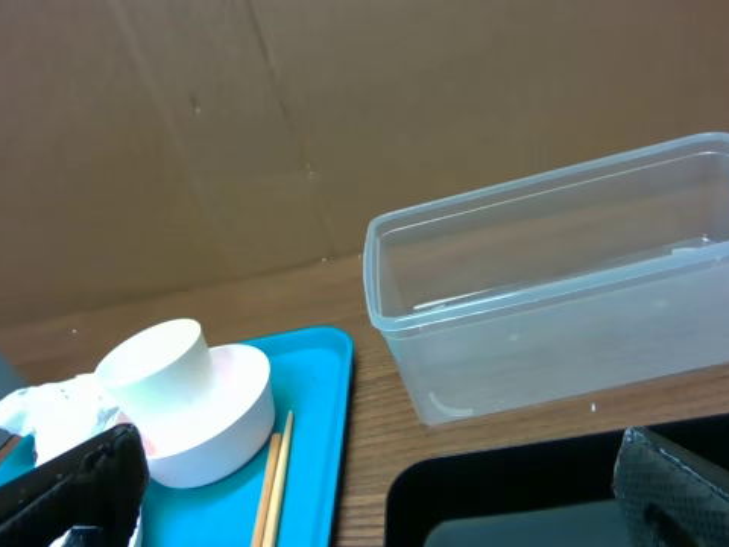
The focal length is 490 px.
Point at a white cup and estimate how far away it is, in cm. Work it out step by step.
Pixel: (155, 373)
Opposite edges: (126, 412), (204, 339)
Size in the image = sqrt((204 - 126)^2 + (412 - 339)^2) = 107 px
Physical size ≈ 7.1 cm
Depth = focal length * physical size / size in the image = 490 * 7.1 / 107 = 32.5 cm
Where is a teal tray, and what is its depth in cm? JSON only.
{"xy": [202, 515], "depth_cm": 32.6}
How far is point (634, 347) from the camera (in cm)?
31.1
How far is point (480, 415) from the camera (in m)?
0.343
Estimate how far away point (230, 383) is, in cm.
36.7
